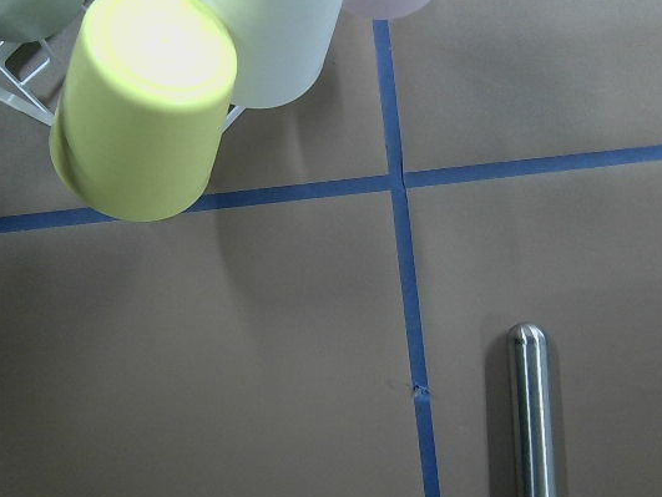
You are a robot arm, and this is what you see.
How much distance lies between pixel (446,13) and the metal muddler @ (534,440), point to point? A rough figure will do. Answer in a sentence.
The 3D distance between pixel (446,13) and the metal muddler @ (534,440) comes to 270 mm.

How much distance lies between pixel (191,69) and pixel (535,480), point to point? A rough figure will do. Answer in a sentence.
The 3D distance between pixel (191,69) and pixel (535,480) comes to 304 mm.

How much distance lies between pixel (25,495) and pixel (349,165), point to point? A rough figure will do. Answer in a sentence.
The 3D distance between pixel (25,495) and pixel (349,165) comes to 288 mm.

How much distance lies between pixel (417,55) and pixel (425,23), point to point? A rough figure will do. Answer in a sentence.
The 3D distance between pixel (417,55) and pixel (425,23) comes to 21 mm.

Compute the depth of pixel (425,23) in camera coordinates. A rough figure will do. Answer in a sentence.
Seen from the camera, pixel (425,23) lies at a depth of 370 mm.

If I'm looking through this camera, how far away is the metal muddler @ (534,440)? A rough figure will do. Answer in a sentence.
The metal muddler @ (534,440) appears at a camera distance of 352 mm.

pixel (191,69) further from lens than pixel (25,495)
No.

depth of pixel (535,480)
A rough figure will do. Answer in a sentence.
Pixel (535,480) has a depth from the camera of 350 mm.

